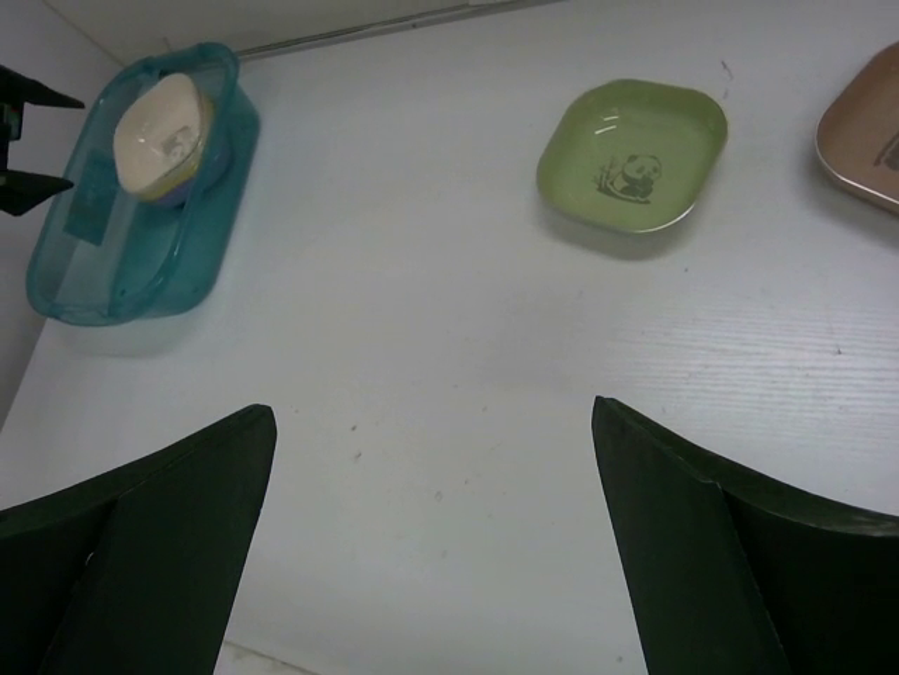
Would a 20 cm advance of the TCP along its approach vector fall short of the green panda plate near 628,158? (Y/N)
Y
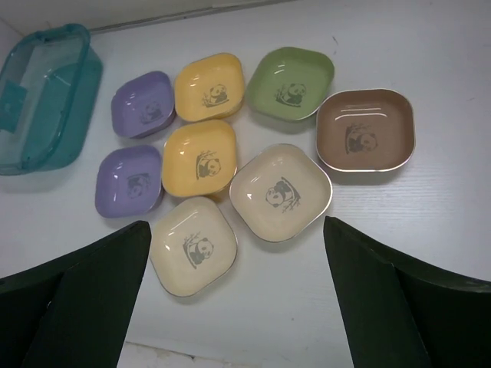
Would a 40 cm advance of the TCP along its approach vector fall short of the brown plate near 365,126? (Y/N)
N
